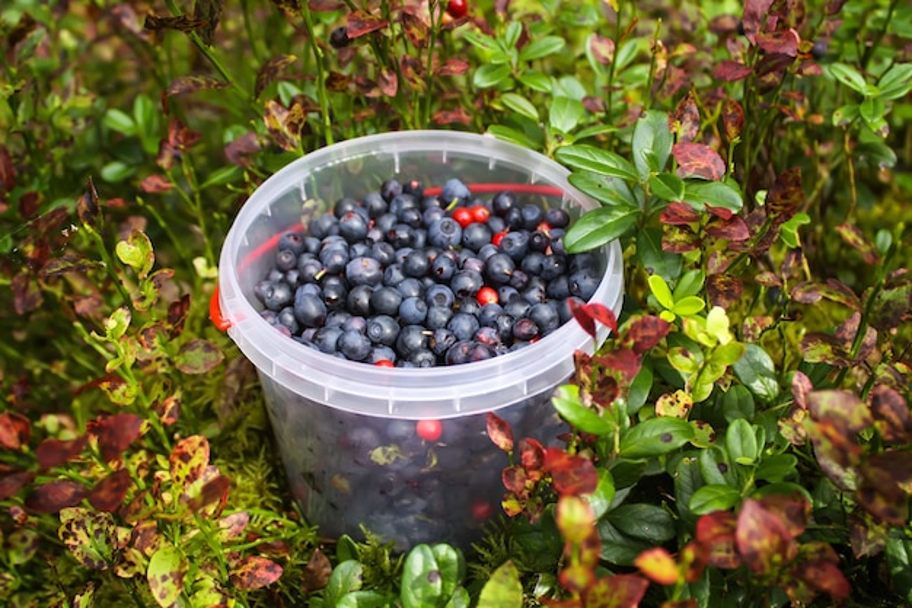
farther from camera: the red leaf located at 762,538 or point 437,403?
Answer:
point 437,403
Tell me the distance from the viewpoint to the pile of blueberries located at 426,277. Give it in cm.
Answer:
45.4
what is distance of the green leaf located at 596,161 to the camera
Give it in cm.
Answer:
42.2
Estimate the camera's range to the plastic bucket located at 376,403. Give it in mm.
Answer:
400
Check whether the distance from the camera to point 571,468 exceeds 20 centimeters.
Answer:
Yes
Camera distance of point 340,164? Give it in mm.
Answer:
483
